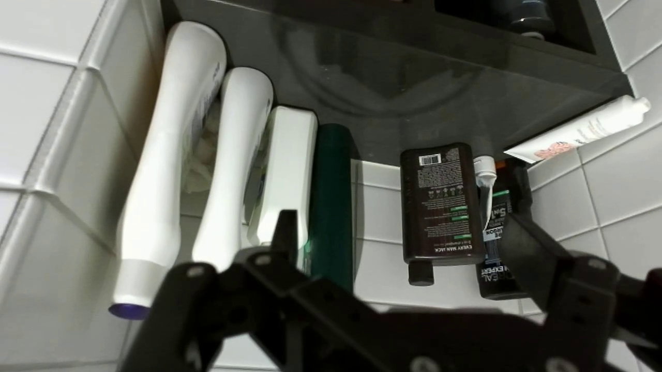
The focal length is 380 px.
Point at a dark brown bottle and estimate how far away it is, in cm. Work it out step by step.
Pixel: (439, 212)
Edge pixels: (431, 147), (446, 265)
Apparent span = sqrt((446 - 431)**2 + (265 - 147)**2) = 119 px
Physical span ~ 13.8 cm
Depth = focal length * physical span / apparent span = 380 * 13.8 / 119 = 44.1 cm
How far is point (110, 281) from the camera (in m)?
0.272
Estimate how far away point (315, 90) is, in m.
0.372
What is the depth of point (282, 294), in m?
0.095
